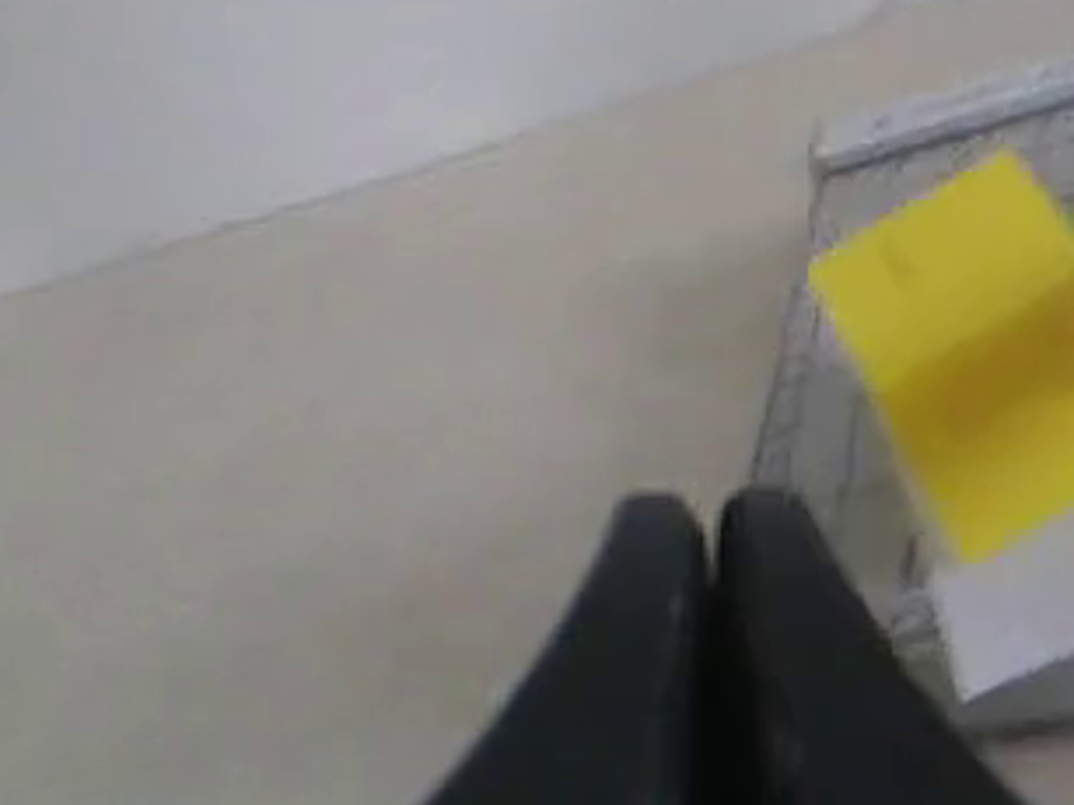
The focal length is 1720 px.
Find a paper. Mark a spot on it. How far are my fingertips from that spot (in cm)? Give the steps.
Where the fingertips would meet: at (709, 612), depth ≈ 12.0 cm
Paper: at (977, 316), depth ≈ 40.3 cm
Forward = object depth − fingertip depth = 40.3 − 12.0 = 28.3 cm
Right of the fingertips ≈ 6.1 cm
Down from the fingertips ≈ 0.6 cm
Total distance = √(forward² + right² + down²) = √(28.3² + 6.1² + 0.6²) = 29.0 cm
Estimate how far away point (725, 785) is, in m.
0.098
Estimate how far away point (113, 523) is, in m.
0.726
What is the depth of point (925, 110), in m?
0.589
